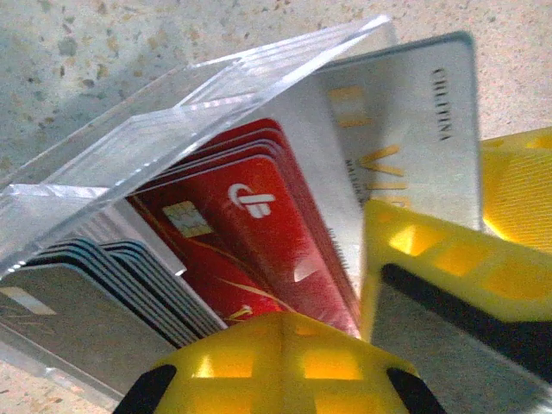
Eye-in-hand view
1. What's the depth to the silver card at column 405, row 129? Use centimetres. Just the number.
8.2
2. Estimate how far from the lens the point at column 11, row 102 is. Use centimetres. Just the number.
8.6
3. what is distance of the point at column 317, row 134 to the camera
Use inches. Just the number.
3.3
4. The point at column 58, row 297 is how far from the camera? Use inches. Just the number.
2.5
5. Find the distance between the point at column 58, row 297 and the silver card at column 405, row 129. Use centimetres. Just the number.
8.5
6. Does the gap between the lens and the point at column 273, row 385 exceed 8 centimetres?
nope
